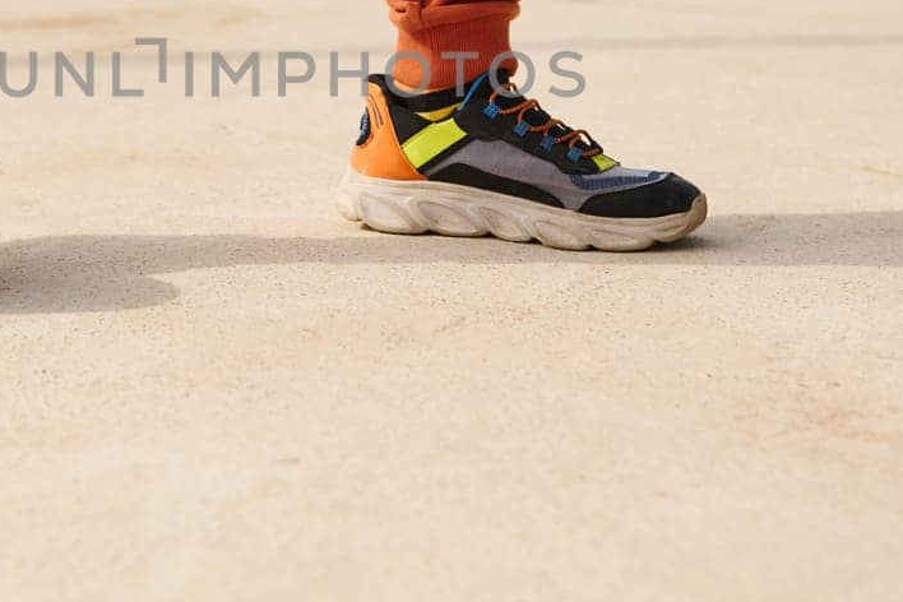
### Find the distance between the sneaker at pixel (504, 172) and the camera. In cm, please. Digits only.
165.6

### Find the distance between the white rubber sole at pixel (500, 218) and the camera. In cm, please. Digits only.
166.0

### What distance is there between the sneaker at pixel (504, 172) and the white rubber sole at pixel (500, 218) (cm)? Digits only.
3.7

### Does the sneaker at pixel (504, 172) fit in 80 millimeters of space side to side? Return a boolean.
False

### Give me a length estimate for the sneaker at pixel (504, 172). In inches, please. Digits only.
11.4

